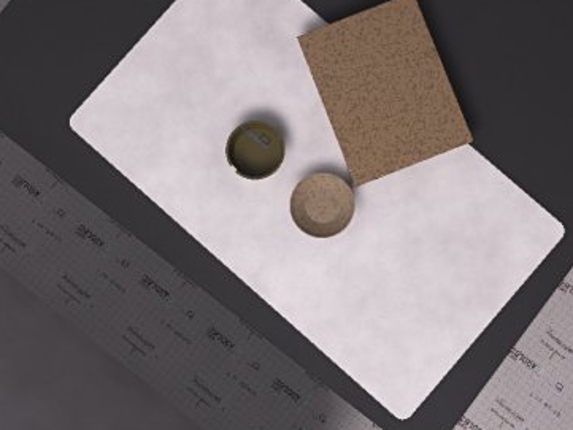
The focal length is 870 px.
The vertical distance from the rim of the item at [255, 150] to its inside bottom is 3 cm.
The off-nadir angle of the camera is 5 degrees.
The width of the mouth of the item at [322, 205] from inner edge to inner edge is 8 cm.
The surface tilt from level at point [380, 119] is 0 degrees.
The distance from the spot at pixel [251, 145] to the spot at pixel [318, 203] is 12 cm.
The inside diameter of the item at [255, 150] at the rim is 7 cm.
